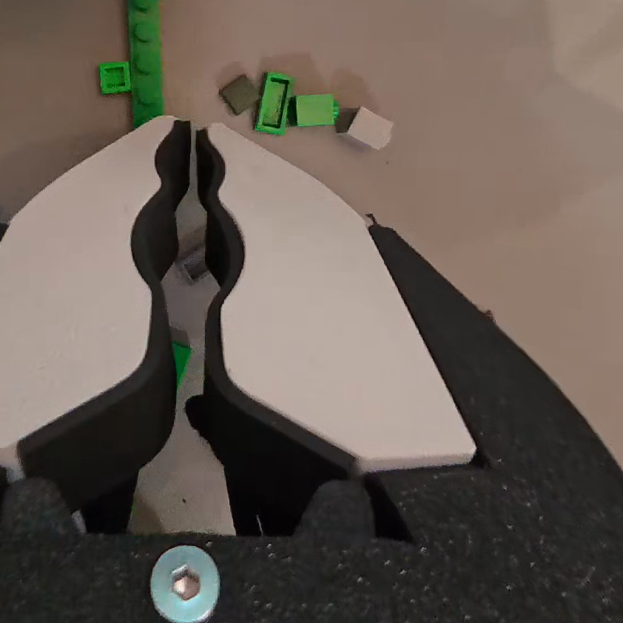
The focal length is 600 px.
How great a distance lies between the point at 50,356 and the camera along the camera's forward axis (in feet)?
0.234

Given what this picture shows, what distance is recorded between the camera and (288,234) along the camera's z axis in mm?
94

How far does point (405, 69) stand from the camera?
6.25 inches

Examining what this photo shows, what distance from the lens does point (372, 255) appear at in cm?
9.4

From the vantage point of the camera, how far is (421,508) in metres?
0.068

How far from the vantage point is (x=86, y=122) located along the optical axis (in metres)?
0.142

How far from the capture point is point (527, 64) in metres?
0.167

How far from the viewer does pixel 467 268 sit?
179 millimetres

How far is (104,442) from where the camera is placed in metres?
0.070
